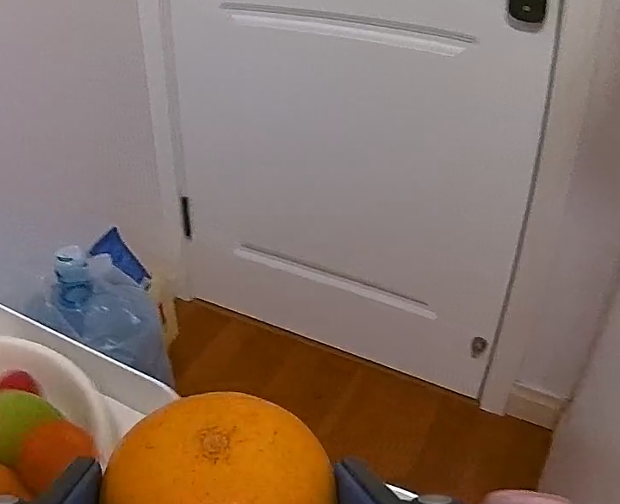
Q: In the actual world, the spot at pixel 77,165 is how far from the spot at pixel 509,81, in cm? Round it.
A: Roughly 82cm.
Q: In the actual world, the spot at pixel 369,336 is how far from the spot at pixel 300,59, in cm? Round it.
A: Roughly 62cm.
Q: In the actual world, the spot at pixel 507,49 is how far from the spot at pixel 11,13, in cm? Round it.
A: Roughly 82cm.
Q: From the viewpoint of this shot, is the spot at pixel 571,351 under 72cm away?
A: No.
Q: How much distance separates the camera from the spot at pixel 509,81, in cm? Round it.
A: Roughly 101cm.
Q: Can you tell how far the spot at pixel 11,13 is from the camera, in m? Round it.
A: Roughly 0.95m.
